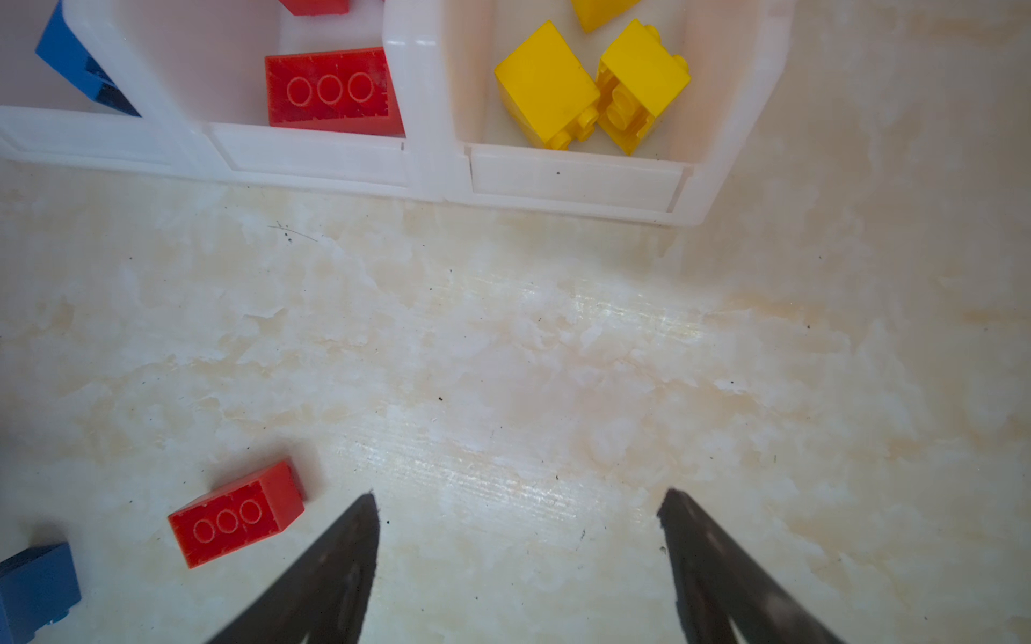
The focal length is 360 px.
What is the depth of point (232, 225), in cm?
21.5
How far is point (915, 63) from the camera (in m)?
0.178
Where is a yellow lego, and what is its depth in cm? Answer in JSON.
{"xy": [642, 77], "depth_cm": 14.3}
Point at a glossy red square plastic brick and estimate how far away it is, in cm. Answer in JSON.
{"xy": [248, 511], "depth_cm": 20.4}
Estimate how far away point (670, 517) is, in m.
0.090
